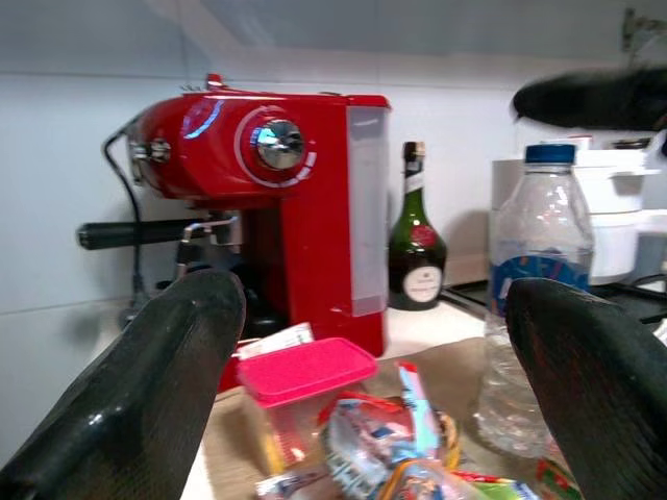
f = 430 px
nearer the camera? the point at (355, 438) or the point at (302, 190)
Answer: Measured from the camera, the closer of the point at (355, 438) and the point at (302, 190) is the point at (355, 438).
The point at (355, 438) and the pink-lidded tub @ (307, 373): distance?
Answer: The pink-lidded tub @ (307, 373) lies at a distance from the point at (355, 438) of about 3.6 in.
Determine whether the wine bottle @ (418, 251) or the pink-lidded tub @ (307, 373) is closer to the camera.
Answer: Of the wine bottle @ (418, 251) and the pink-lidded tub @ (307, 373), the lower depth value goes to the pink-lidded tub.
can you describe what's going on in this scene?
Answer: a red espresso machine stands on a counter against a pale wall, with a dark green bottle and some white cookware further back. in front there's a clear plastic bottle, a small tub with a pink lid and a pile of colourful wrappers or packets. dark gripper fingers reach in from the edges.
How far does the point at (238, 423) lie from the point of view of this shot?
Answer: Seen from the camera, the point at (238, 423) lies at a depth of 13.0 in.
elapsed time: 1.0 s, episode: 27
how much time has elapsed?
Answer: 1.0 s
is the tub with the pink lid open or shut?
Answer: it's shut, with the pink lid on top.
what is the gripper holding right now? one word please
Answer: nothing
